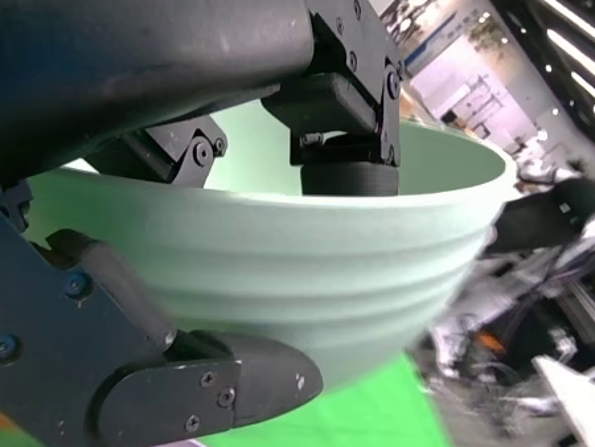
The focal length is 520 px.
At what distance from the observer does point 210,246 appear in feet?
0.441

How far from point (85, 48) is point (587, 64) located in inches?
267.72

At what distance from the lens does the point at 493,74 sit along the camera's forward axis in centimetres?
597.3

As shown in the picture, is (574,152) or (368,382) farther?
(574,152)

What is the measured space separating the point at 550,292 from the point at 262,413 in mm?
3018

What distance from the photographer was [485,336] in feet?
9.096

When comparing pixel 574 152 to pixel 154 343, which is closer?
pixel 154 343

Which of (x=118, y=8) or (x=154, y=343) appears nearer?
(x=118, y=8)

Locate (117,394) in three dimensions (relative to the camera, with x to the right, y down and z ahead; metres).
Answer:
(-0.035, 0.034, 0.104)

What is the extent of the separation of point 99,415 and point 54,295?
26 millimetres

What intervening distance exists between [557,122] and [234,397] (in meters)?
6.727

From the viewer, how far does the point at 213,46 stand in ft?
0.281

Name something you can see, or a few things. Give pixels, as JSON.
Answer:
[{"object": "bowl", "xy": [288, 265]}]

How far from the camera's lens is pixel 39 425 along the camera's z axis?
3.85 inches

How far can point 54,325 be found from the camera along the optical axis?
0.312ft

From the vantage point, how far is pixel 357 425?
0.597 m

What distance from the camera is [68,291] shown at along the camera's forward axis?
9.8 centimetres

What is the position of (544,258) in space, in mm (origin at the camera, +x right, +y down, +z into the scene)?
(1218, 173, 2493)
